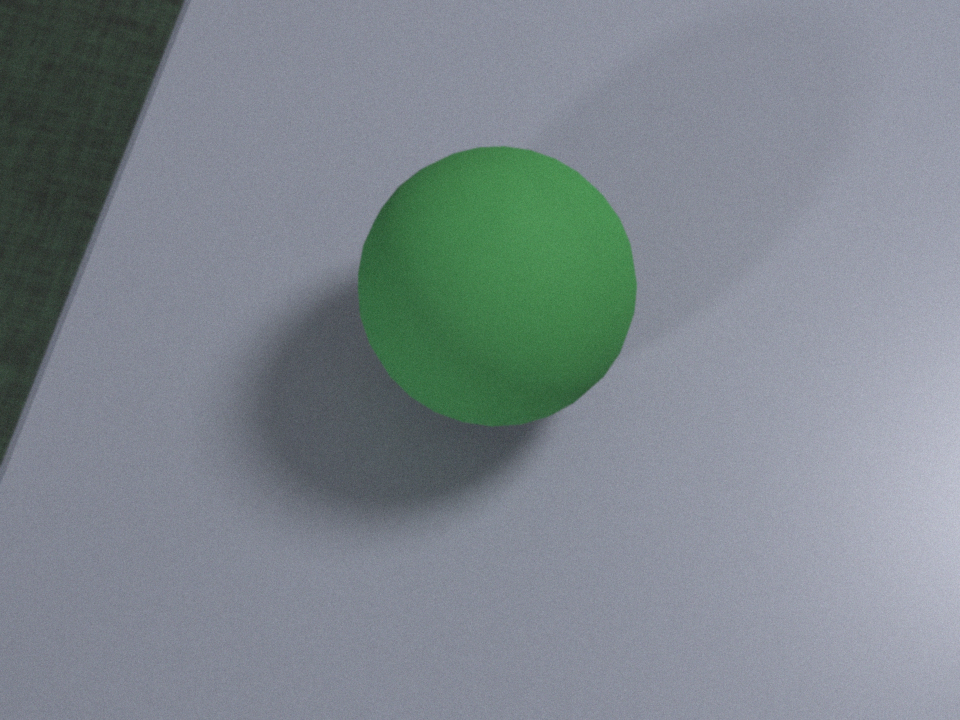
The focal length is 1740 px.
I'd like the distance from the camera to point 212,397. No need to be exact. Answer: 0.37 m
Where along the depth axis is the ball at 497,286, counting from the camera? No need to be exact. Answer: 0.33 m
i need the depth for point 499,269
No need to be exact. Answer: 0.33 m
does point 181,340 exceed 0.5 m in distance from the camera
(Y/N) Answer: N
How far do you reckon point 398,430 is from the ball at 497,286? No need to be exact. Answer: 0.06 m
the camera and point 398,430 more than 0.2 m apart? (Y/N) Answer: Y
